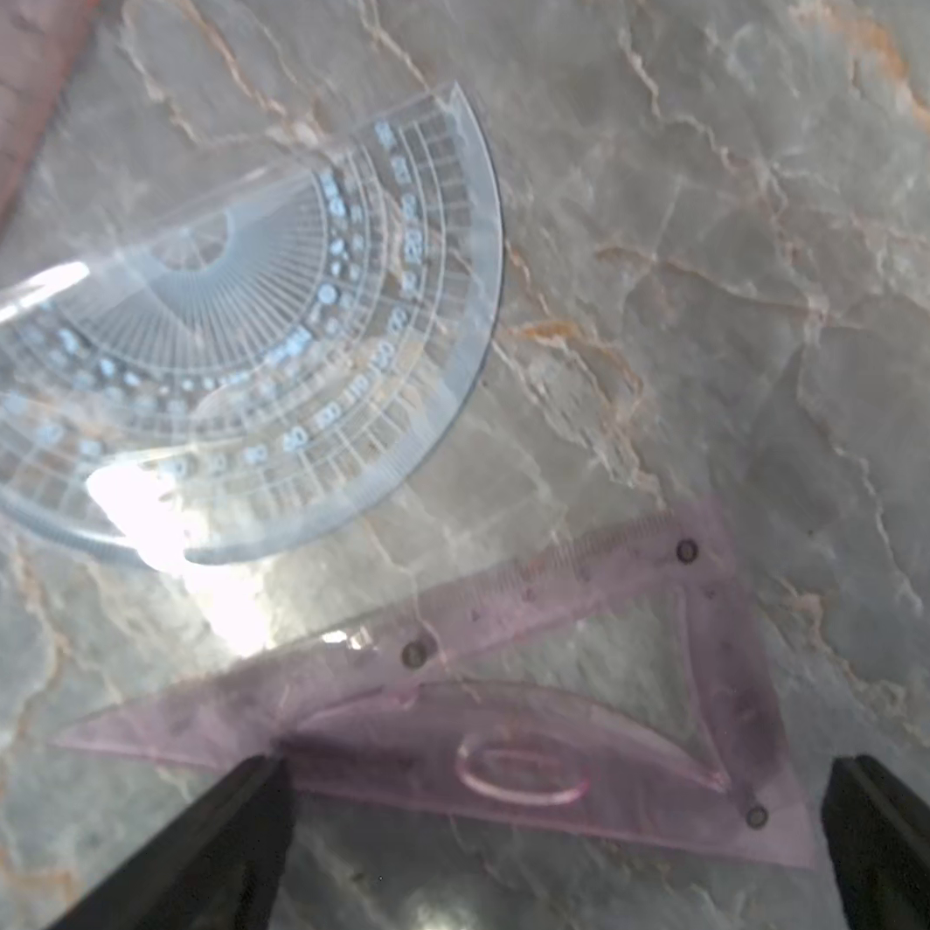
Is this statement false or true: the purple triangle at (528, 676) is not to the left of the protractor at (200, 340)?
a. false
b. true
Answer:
b.
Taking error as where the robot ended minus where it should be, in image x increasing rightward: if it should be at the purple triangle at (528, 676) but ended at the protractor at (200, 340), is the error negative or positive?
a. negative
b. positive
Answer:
a.
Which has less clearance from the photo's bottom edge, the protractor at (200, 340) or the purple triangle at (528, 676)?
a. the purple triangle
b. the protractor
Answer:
a.
